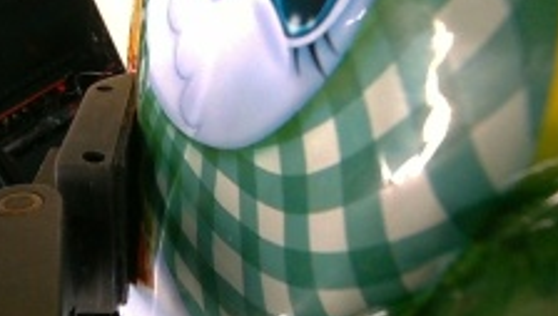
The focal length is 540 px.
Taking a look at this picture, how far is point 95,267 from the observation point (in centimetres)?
9.0

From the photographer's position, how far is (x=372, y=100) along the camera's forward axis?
0.194 feet

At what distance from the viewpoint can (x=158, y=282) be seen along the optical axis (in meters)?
0.09

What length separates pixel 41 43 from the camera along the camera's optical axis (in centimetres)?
178.7

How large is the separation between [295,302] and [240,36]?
1.38 inches

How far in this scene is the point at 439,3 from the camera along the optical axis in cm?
5.4

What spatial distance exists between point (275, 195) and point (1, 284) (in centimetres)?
3.5

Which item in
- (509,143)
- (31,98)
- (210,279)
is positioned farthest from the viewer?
(31,98)

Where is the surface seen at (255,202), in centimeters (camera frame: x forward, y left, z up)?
(7.1, 0.3, -0.6)

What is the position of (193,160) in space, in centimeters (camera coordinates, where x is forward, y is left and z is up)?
(8.1, 1.3, 0.0)

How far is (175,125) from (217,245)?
2.0 cm

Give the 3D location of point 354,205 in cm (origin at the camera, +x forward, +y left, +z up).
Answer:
(6.2, -0.8, -0.5)

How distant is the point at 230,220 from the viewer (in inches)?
2.97

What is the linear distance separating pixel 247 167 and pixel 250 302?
1.8 centimetres

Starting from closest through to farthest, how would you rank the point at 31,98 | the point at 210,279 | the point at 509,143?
1. the point at 509,143
2. the point at 210,279
3. the point at 31,98

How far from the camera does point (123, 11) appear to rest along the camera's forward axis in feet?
1.65

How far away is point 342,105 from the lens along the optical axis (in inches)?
2.41

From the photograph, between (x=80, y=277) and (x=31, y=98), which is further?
(x=31, y=98)

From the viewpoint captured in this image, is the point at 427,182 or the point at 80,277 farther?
the point at 80,277

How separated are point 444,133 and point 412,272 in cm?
1.5

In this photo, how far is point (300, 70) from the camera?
6.5 centimetres
